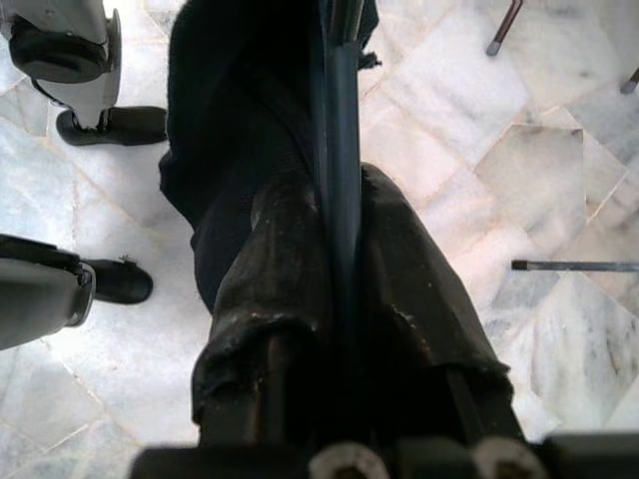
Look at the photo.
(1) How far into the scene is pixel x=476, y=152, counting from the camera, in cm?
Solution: 91.2 cm.
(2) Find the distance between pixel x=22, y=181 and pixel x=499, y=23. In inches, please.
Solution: 41.7 in.
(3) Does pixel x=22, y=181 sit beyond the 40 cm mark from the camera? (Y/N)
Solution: Y.
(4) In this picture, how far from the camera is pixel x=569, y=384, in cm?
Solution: 91.4 cm.
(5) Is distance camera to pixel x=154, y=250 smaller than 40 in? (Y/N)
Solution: Y.
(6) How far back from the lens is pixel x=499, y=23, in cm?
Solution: 95.8 cm.
